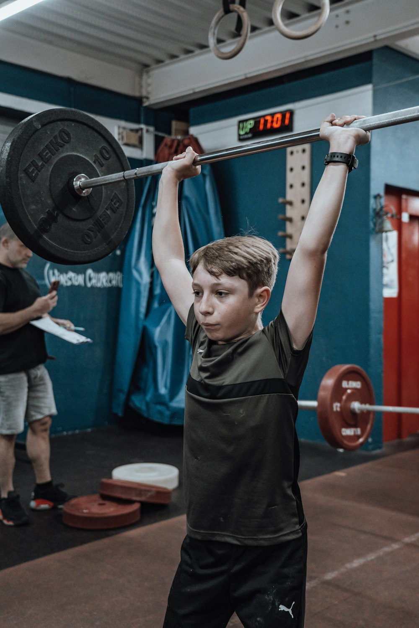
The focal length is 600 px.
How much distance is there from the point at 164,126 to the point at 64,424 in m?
2.27

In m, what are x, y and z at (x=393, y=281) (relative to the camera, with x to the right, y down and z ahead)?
(1.16, -0.21, 3.78)

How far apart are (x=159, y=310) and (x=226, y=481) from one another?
296 cm

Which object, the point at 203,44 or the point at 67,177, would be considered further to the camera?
the point at 203,44

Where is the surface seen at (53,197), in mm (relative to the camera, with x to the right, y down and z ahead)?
(-368, -274, 1421)

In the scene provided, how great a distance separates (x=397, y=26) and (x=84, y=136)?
2278 mm

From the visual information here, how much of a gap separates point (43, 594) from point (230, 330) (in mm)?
1248

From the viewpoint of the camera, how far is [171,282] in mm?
1243

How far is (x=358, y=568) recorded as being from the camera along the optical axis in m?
2.02

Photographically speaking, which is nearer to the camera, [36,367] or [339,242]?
[36,367]

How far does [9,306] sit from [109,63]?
2.34 metres

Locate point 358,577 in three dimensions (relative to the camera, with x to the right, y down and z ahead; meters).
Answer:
(0.48, 0.86, 1.95)

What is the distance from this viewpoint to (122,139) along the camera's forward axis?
13.7 feet

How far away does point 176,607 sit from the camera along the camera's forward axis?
1.04 m

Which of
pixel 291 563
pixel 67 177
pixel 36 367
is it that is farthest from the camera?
pixel 36 367

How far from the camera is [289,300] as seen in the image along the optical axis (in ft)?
3.30

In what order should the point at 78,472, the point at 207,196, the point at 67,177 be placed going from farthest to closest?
the point at 207,196, the point at 78,472, the point at 67,177

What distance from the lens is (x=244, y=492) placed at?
3.33ft

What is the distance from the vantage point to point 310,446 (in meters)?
3.70

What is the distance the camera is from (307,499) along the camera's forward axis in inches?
107

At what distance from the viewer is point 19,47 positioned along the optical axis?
11.9 feet

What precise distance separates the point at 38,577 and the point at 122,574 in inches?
10.4

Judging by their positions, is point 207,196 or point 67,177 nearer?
point 67,177
